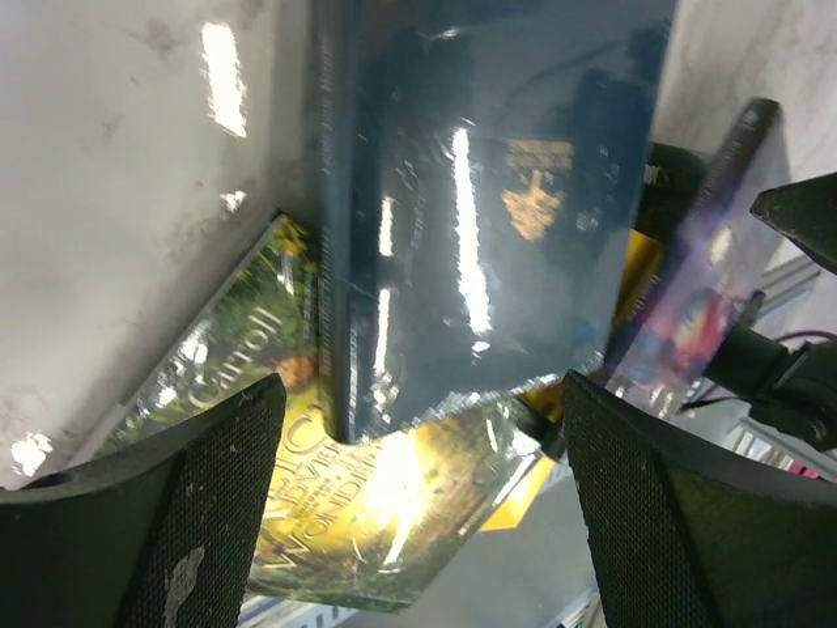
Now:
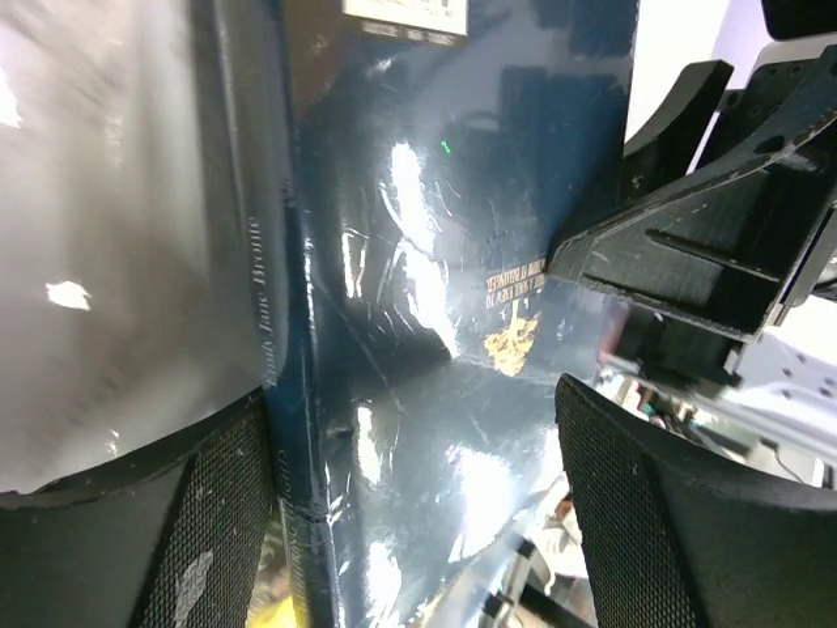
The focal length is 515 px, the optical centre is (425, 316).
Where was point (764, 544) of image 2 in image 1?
on the gripper
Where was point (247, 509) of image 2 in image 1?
on the gripper
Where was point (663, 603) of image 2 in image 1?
on the gripper
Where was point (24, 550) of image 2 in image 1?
on the gripper
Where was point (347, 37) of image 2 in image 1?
out of view
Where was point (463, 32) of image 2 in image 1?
out of view
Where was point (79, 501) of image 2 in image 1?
on the gripper
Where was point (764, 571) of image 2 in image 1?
on the gripper
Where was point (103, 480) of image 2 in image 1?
on the gripper
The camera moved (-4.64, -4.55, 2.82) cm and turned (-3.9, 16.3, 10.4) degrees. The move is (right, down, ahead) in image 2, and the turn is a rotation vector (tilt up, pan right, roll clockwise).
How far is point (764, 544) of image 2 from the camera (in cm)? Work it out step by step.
Match in image 1: it moves with the camera, so can't triangulate
Depth: about 5.4 cm
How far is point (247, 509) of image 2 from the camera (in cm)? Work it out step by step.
Match in image 1: it moves with the camera, so can't triangulate
Depth: about 10.9 cm
